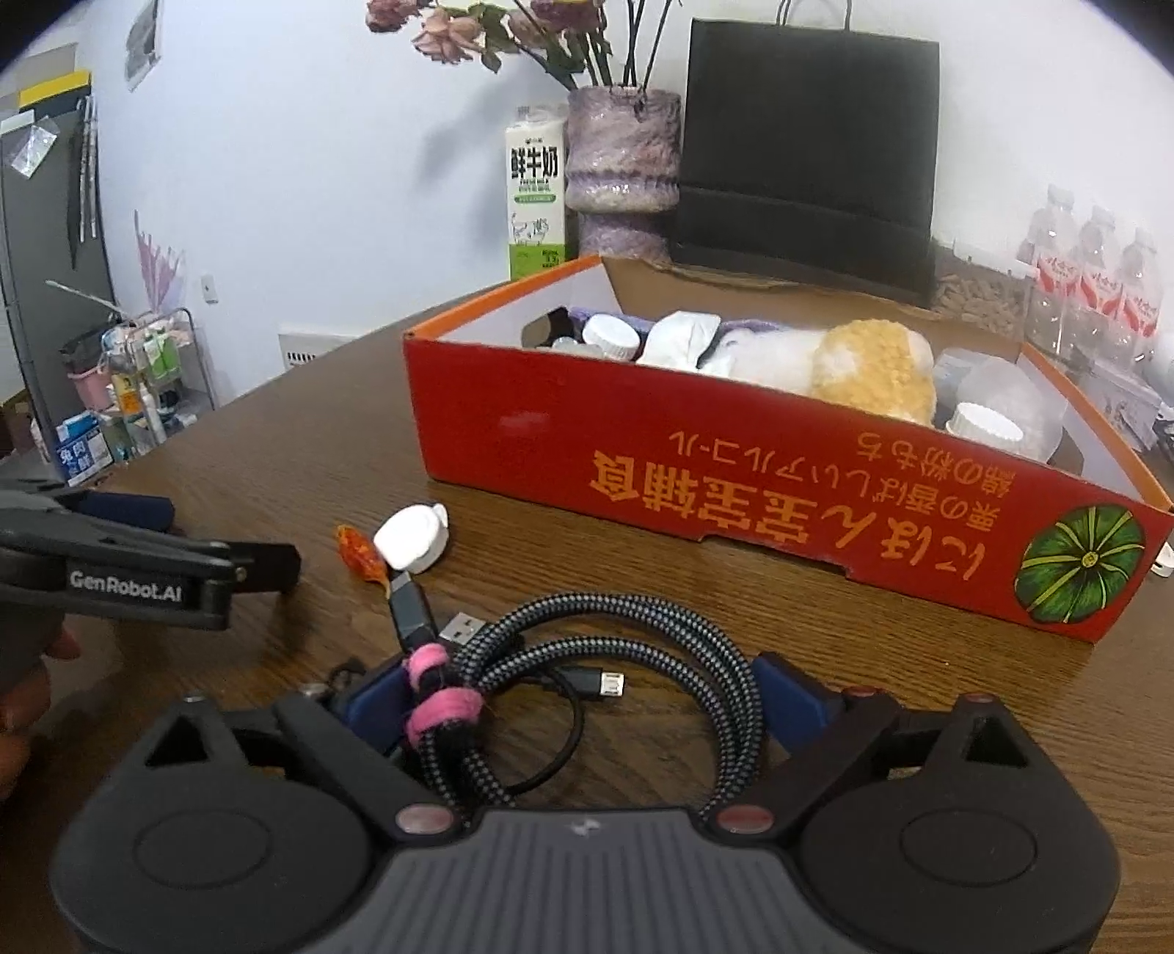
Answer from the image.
1. Suppose the picture is rotated 270 degrees counterclockwise. Is the plush toy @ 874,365 then in the bottom or top half?
bottom
2. In this frame rotated by 180 degrees, is the white round lid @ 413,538 to the left or right of the plush toy?
right
3. Which side border of the image, right or left, has more space between it and the red cardboard box @ 919,511?
left
